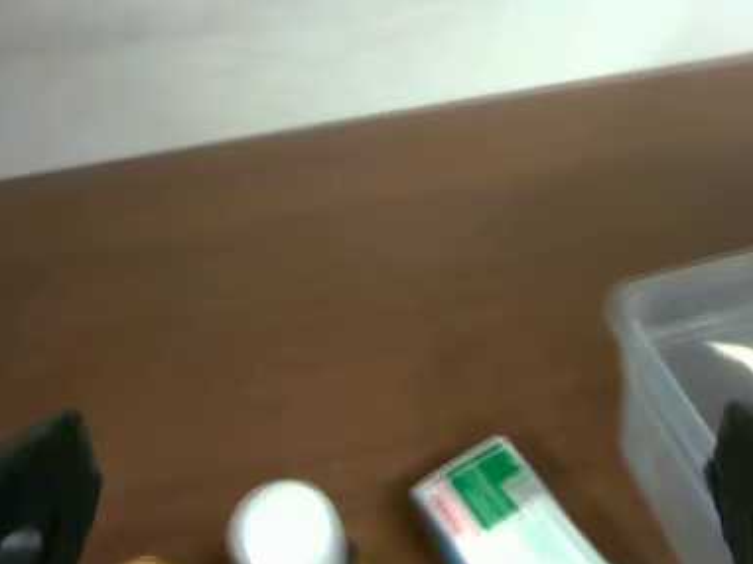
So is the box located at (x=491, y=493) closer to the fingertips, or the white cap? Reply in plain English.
Out of the box and the white cap, the TCP is closer to the white cap.
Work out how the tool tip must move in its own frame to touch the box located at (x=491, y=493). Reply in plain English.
The fingertips will meet the box located at (x=491, y=493) after a gripper-frame move of 3.6 cm right, 16.7 cm down and 13.2 cm forward.
